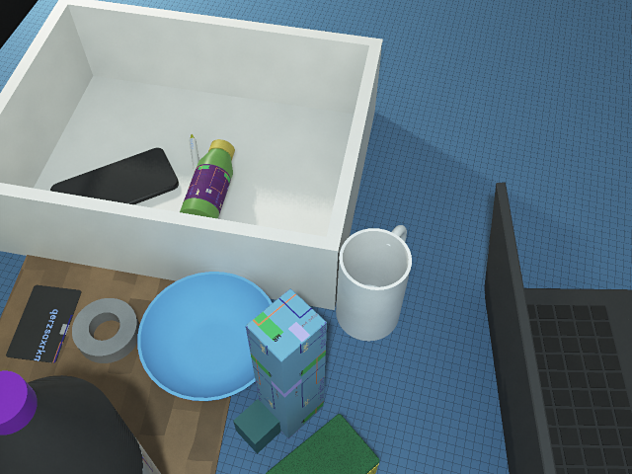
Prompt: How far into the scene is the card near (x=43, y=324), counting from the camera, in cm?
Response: 72.6 cm

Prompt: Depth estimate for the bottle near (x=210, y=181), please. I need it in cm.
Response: 77.7 cm

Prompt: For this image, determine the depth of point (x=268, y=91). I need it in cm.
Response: 89.2 cm

